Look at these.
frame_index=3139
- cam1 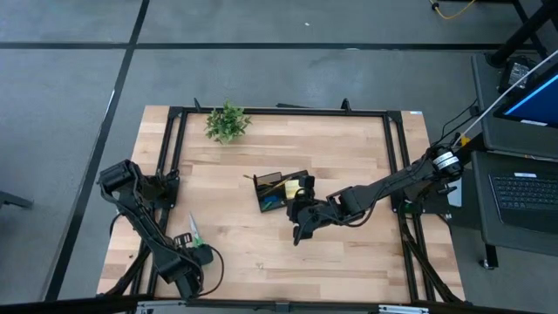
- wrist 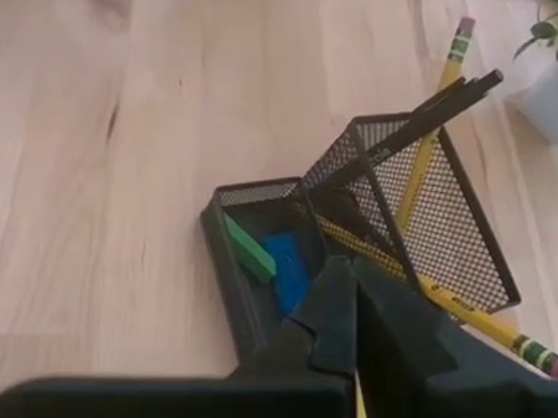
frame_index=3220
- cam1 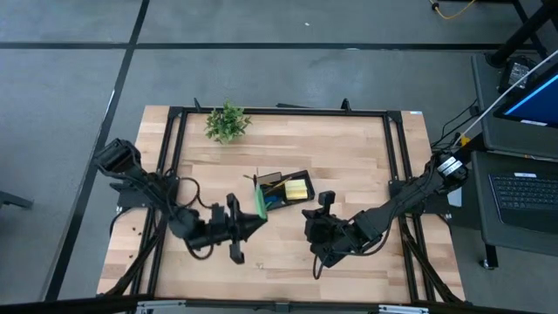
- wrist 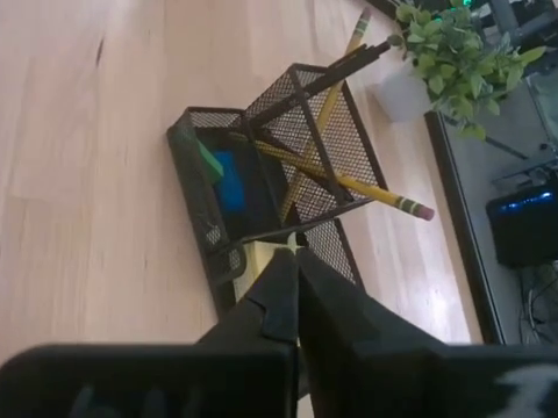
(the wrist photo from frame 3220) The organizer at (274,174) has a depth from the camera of 29 centimetres.
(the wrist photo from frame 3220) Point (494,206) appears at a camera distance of 303 centimetres.
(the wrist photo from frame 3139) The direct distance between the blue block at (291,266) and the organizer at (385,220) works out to 8 centimetres.
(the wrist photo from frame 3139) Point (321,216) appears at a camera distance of 26 centimetres.
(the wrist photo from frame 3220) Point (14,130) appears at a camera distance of 22 centimetres.
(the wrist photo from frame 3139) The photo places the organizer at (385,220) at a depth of 21 centimetres.
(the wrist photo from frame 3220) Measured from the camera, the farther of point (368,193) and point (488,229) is point (488,229).
